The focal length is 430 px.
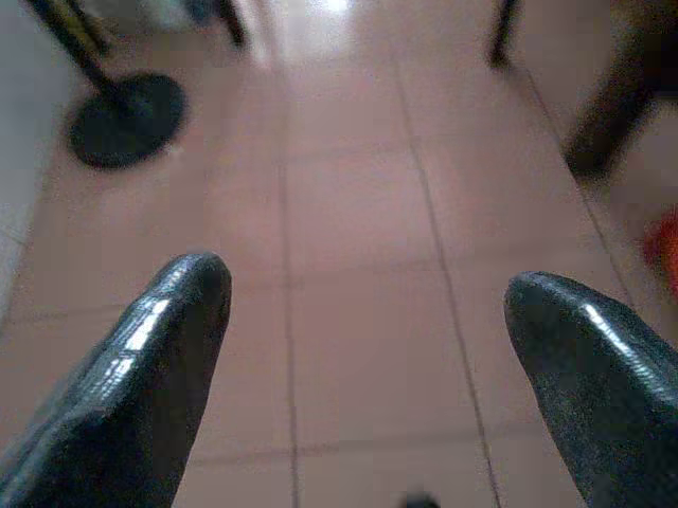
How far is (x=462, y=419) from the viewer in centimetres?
67.7

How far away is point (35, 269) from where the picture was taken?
0.887m

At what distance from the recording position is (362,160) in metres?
0.917

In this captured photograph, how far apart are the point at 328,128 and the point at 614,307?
938mm

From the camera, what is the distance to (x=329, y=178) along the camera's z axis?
90.6 centimetres

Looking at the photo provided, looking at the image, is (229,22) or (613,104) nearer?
(613,104)

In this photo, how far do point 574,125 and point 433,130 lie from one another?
28.8 cm

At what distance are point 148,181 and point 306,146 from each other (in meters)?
0.355

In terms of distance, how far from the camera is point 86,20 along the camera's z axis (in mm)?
1072

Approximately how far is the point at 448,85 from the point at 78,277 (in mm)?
892

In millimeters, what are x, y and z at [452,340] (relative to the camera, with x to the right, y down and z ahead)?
(189, 150, 745)

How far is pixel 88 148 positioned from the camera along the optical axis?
0.975 meters

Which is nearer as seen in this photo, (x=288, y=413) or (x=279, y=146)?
(x=288, y=413)

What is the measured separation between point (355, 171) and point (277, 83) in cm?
33.6

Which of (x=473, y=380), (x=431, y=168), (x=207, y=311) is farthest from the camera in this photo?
(x=431, y=168)

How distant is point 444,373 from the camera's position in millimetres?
718

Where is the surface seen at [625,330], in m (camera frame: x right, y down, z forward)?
(0.044, 0.012, 0.068)

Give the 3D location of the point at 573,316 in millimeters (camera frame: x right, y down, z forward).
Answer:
(41, 11, 76)

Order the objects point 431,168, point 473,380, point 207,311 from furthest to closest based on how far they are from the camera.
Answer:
1. point 431,168
2. point 473,380
3. point 207,311

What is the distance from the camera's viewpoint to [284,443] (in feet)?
2.273

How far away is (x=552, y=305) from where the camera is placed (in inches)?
3.25

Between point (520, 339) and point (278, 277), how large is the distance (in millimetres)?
753
